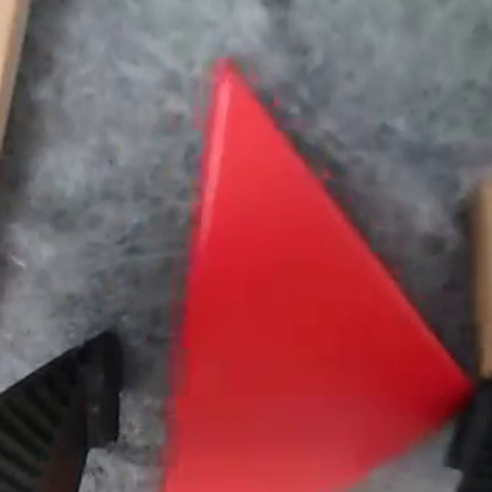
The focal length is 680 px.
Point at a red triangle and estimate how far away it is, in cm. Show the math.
Location: (274, 267)
Opposite edges: (179, 333), (463, 372)
Size in pixels = √((463 − 179)² + (372 − 333)²) = 287 px
Actual size ≈ 4.6 cm
Depth = focal length × actual size ÷ size in pixels = 680 × 4.6 ÷ 287 = 10.9 cm
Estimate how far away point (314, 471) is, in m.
0.115
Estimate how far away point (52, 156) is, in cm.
10.4
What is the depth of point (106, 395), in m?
0.109
